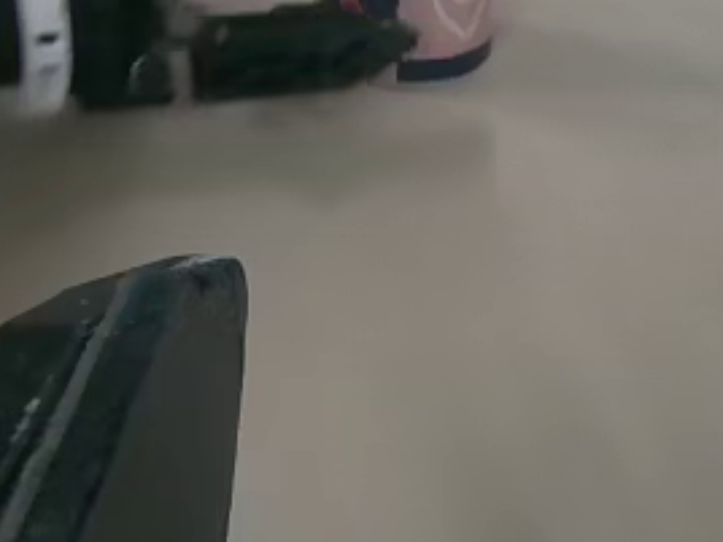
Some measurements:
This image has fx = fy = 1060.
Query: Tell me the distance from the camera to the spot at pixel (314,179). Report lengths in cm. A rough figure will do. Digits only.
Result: 32
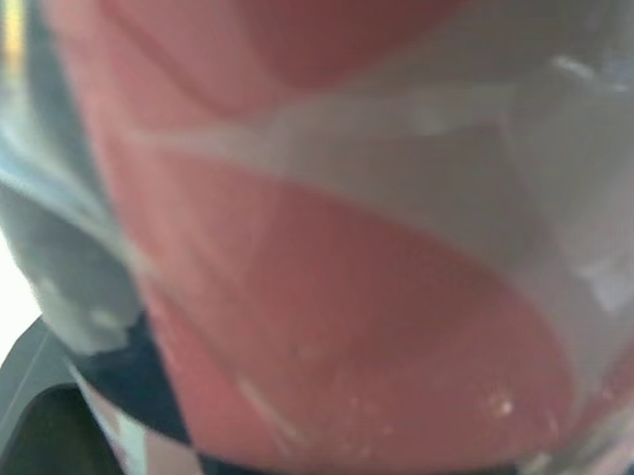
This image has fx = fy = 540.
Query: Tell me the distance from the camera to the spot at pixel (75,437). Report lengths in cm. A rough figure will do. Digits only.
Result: 7
